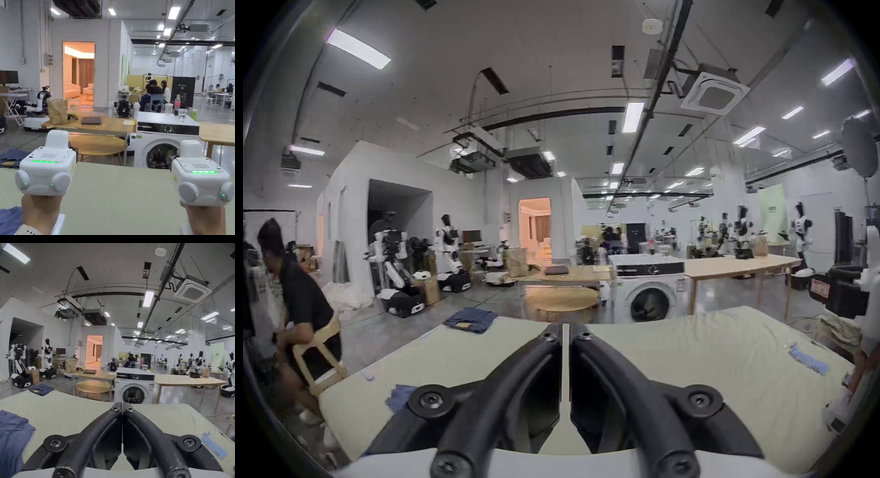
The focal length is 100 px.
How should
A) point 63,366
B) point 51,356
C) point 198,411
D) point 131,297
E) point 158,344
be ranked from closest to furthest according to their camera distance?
point 198,411 → point 51,356 → point 63,366 → point 131,297 → point 158,344

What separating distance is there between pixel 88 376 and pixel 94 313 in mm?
4527

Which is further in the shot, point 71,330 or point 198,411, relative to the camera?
point 71,330

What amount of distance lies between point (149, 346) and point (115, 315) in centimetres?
438.6

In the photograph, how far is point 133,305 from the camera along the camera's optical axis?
22.388 feet

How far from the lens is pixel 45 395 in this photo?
2.819 ft

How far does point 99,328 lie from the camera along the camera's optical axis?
637.7 centimetres

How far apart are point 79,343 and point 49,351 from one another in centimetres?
303.0

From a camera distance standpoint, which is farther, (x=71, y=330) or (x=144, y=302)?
(x=71, y=330)

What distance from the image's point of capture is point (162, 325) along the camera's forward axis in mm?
8265

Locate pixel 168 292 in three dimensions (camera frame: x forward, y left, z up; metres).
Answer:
(4.469, -3.076, 4.180)

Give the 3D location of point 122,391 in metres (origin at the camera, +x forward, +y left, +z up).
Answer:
(1.400, -0.072, -0.469)

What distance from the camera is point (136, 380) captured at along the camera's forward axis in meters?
1.359

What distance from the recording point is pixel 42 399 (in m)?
0.755

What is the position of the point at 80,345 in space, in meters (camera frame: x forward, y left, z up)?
(6.339, 2.566, 1.007)

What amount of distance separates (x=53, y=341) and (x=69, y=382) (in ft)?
9.856

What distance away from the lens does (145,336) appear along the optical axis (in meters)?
7.965

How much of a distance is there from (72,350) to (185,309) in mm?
8842

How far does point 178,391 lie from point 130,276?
5.769 m

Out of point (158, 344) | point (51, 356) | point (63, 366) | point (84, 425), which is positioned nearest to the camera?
point (84, 425)

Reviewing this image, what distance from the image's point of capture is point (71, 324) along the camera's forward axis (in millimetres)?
5785

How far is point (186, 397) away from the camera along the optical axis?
90.97 inches

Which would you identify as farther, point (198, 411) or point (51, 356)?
point (51, 356)
